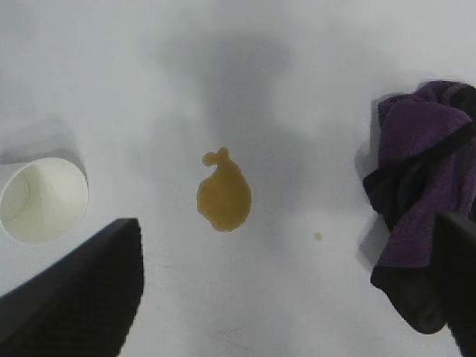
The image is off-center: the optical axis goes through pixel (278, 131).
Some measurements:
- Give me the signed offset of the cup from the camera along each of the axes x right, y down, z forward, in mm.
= (-198, 55, 383)
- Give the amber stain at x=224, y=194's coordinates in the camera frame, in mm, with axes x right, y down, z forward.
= (-38, 46, 327)
